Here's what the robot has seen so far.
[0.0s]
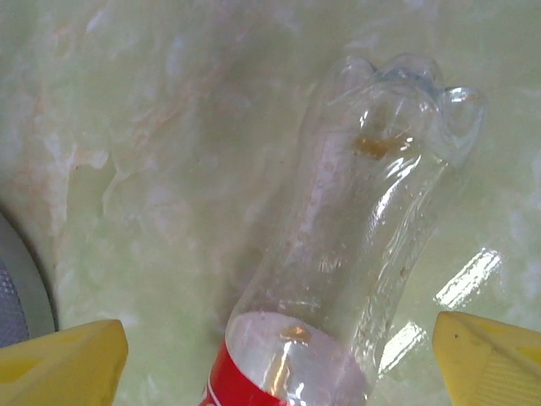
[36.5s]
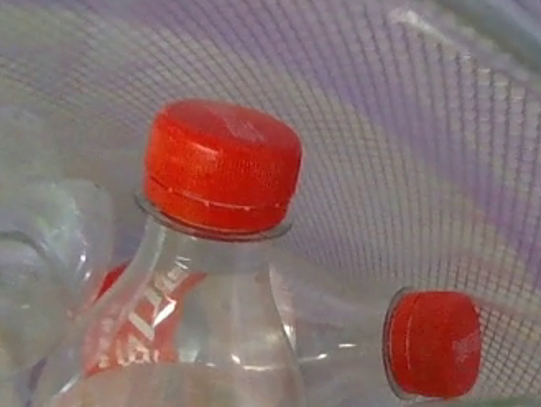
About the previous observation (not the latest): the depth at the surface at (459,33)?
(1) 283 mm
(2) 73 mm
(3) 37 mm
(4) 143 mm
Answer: (4) 143 mm
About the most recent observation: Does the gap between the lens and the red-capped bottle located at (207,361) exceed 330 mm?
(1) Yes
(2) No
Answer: (2) No
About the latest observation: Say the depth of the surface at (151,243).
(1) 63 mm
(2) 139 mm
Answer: (2) 139 mm
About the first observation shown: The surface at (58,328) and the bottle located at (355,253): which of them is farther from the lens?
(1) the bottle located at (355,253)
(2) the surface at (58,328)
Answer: (2) the surface at (58,328)
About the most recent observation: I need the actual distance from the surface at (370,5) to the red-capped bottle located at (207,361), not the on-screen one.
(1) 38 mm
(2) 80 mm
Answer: (2) 80 mm
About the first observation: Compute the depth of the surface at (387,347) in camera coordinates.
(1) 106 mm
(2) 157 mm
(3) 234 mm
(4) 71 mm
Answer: (2) 157 mm
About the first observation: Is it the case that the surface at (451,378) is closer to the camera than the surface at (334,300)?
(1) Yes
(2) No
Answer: (1) Yes
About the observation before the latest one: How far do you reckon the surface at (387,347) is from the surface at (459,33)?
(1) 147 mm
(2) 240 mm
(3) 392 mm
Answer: (1) 147 mm
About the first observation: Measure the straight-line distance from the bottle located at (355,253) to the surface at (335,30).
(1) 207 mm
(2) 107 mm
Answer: (2) 107 mm
